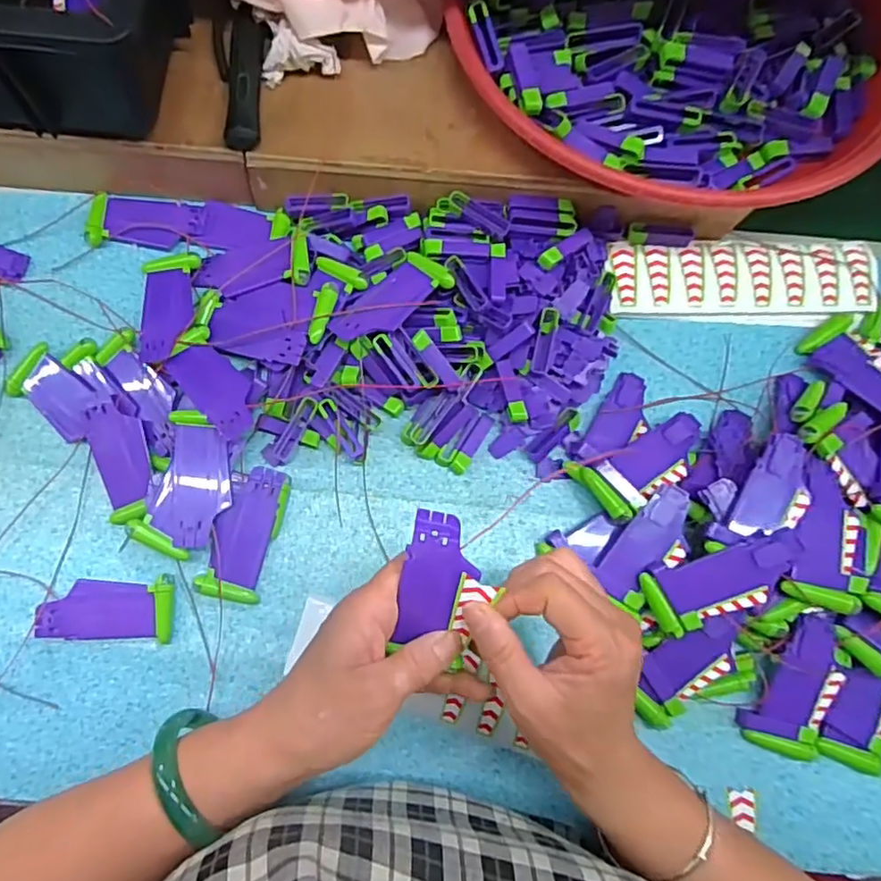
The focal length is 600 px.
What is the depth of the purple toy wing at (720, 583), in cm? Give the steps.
Opposite edges: (645, 600), (798, 548)
Physical size ≈ 9.8 cm
Size in pixels = √((798 - 645)² + (600 - 548)²) = 162 px
Depth = focal length × physical size / size in pixels = 600 × 9.8 / 162 = 36.3 cm
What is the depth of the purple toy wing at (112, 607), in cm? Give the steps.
Opposite edges: (38, 607), (174, 611)
Physical size ≈ 8.9 cm
Size in pixels = √((174 - 38)² + (611 - 607)²) = 136 px
Depth = focal length × physical size / size in pixels = 600 × 8.9 / 136 = 39.3 cm
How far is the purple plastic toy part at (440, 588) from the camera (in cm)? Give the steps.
Opposite edges: (421, 509), (397, 648)
Physical size ≈ 7.1 cm
Size in pixels = √((421 - 397)² + (648 - 509)²) = 141 px
Depth = focal length × physical size / size in pixels = 600 × 7.1 / 141 = 30.2 cm
